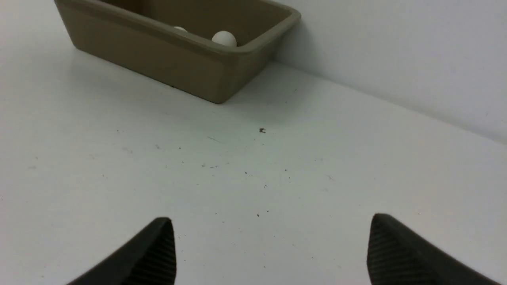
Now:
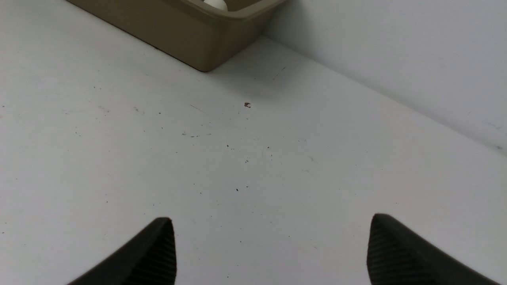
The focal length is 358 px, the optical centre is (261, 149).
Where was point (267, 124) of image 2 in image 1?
[282, 147]
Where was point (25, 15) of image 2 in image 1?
[51, 70]
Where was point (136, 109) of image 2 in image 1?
[158, 147]
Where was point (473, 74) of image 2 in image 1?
[485, 75]
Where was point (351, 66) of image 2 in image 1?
[361, 80]
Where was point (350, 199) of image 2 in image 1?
[371, 213]
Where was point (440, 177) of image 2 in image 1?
[462, 182]
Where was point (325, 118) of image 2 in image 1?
[340, 135]
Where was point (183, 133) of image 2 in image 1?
[203, 165]
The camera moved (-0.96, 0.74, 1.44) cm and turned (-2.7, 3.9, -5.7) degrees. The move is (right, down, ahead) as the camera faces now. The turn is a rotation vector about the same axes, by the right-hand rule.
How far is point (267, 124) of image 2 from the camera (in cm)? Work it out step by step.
Match in image 1: (282, 147)
Lens distortion: small
With the camera's turn undone = (282, 147) rotated by (2.7, -3.9, 5.7) degrees = (259, 131)
Disparity in x = 259 - 267 = -8 px, too small to triangulate
Estimated depth: about 41.0 cm
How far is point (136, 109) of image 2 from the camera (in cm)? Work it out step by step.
Match in image 1: (158, 147)
Lens distortion: small
With the camera's turn undone = (158, 147) rotated by (2.7, -3.9, 5.7) degrees = (132, 118)
Disparity in y = 118 - 109 = 9 px, too small to triangulate
Estimated depth: about 35.8 cm
